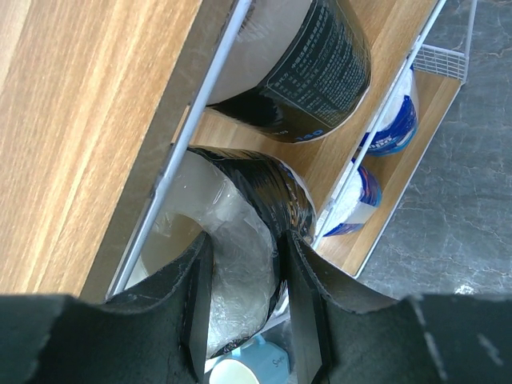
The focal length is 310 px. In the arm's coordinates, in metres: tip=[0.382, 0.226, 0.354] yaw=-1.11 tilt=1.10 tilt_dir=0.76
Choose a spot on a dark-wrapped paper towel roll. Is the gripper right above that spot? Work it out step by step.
Dark-wrapped paper towel roll: at (238, 195)
Where the gripper would land: (250, 236)
Gap right in the picture ≈ 0.011 m (as if seen from straight overhead; perspective puts the point's pixel left of the landing spot)
Gap up in the picture ≈ 0.015 m
Picture right, in the arm's axes = (cos(yaw), sin(yaw)) = (cos(-1.11), sin(-1.11)) = (0.445, -0.896)
Picture up, in the arm's axes = (-sin(yaw), cos(yaw)) = (0.896, 0.445)
Move = gap right × picture right + gap up × picture up = 0.011 × (0.445, -0.896) + 0.015 × (0.896, 0.445) = (0.018, -0.003) m
Target = tip + move = (0.382, 0.226) + (0.018, -0.003) = (0.400, 0.223) m
Length of the move = √(0.018² + (-0.003)²) = 0.018 m
Lined up (within 0.02 m)? 0.018 < 0.02, so yes
